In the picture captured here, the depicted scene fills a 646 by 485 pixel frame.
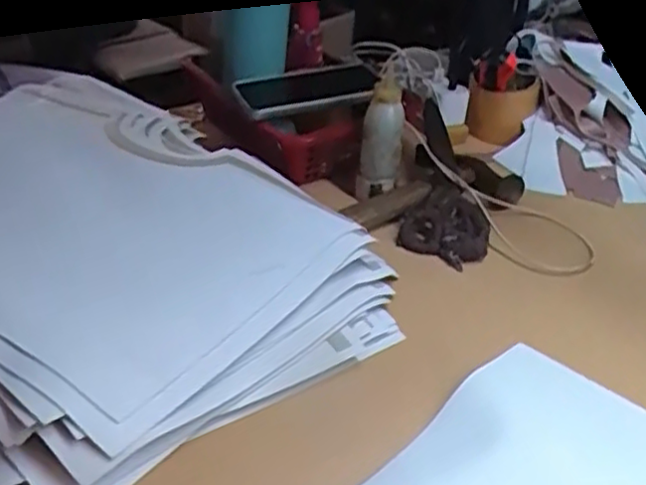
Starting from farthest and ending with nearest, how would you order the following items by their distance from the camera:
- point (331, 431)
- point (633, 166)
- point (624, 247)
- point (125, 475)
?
point (633, 166), point (624, 247), point (331, 431), point (125, 475)

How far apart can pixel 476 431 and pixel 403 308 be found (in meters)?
0.14

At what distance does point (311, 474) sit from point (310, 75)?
0.47 m

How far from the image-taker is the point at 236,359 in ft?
1.60

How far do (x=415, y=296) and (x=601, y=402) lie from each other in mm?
175

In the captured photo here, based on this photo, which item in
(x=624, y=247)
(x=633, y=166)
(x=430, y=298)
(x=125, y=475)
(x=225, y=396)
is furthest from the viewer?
(x=633, y=166)

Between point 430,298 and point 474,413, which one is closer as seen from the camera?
point 474,413

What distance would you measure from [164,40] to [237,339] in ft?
4.88

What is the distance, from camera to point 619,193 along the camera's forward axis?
0.76 m

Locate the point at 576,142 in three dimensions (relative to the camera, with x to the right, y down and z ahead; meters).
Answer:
(0.295, -0.116, 0.801)

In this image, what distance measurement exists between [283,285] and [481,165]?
0.31 metres

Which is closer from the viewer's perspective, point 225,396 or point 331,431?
point 225,396

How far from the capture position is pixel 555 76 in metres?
0.82

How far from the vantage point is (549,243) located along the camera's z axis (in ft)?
2.15

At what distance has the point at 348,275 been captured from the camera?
1.854 feet

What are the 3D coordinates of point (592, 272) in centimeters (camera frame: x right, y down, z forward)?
(25.0, 2.8, 63.7)

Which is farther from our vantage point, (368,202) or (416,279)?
(368,202)

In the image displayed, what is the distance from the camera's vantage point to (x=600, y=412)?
1.571 ft

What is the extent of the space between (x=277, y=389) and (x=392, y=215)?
0.24 m

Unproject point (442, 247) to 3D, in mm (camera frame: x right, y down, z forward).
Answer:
(111, 5, 637)

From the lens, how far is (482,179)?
716mm

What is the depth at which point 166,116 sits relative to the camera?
2.331 ft

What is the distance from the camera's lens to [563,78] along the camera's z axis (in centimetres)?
81.9
